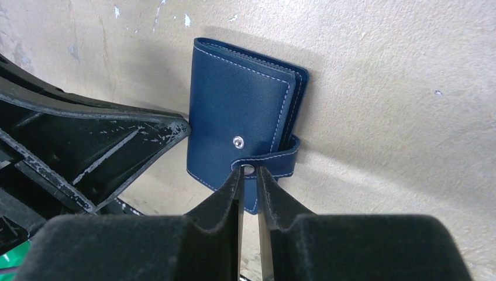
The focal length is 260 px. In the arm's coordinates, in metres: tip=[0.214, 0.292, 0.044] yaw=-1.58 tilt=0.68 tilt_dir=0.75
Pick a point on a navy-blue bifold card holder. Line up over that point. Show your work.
Navy-blue bifold card holder: at (248, 86)
Spot straight below the gripper: (261, 160)
Offset right in the image ~ -0.010 m
Offset up in the image ~ 0.045 m
Image right, in the arm's axes = (cos(yaw), sin(yaw)) = (cos(-1.58), sin(-1.58)) = (-0.009, -1.000)
Image up, in the arm's axes = (-sin(yaw), cos(yaw)) = (1.000, -0.009)
Move = offset right * image right + offset up * image up = -0.010 * (-0.009, -1.000) + 0.045 * (1.000, -0.009) = (0.045, 0.010) m
Goal = tip + move = (0.214, 0.292) + (0.045, 0.010) = (0.259, 0.302) m
Length of the move = sqrt(0.045**2 + 0.010**2) = 0.046 m
Lined up before moving (within 0.02 m)? 0.046 >= 0.02, so no
